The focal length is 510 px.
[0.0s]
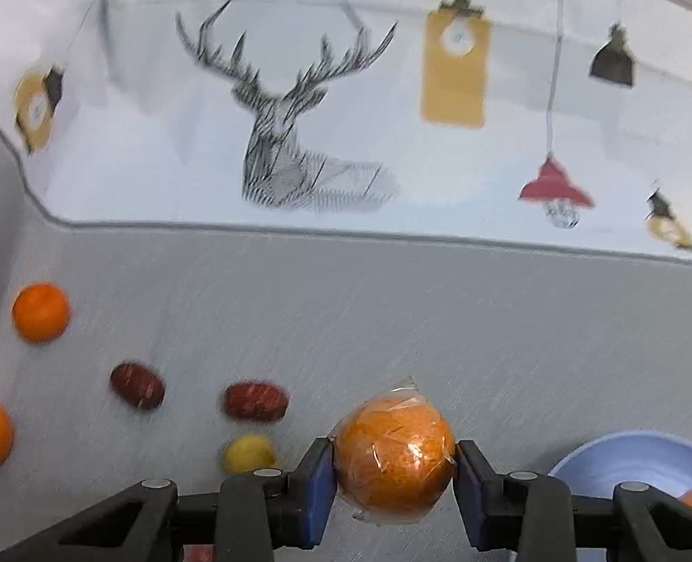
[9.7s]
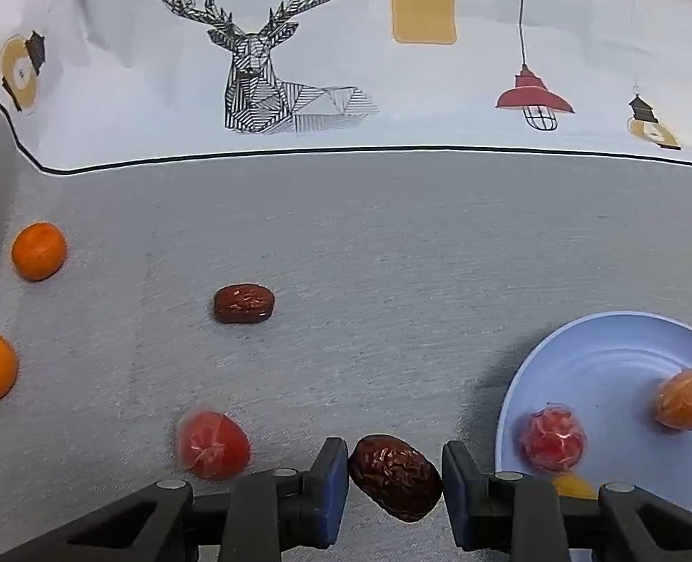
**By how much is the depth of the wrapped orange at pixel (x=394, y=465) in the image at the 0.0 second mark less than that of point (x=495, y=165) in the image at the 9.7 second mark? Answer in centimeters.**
27 centimetres

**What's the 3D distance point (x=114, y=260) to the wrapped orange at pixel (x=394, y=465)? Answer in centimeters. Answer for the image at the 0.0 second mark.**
28 centimetres

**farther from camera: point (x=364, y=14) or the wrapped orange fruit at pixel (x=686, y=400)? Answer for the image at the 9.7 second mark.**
point (x=364, y=14)

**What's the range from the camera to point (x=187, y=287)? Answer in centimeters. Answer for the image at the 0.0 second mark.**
33 centimetres

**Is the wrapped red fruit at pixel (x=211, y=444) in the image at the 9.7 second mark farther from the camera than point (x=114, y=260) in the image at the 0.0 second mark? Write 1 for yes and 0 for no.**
0

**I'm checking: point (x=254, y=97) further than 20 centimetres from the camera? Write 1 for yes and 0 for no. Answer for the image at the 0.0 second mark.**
1

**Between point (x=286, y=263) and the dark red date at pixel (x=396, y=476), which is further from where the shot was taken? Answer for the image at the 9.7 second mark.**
point (x=286, y=263)

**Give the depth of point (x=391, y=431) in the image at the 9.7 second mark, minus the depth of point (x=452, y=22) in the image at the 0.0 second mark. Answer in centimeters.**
-18 centimetres

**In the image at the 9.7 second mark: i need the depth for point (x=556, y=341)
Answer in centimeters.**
26 centimetres

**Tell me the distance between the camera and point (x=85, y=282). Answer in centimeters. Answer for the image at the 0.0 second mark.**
32 centimetres

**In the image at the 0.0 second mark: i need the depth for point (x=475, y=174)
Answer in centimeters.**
44 centimetres

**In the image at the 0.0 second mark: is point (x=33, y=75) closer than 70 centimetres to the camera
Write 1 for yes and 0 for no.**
1

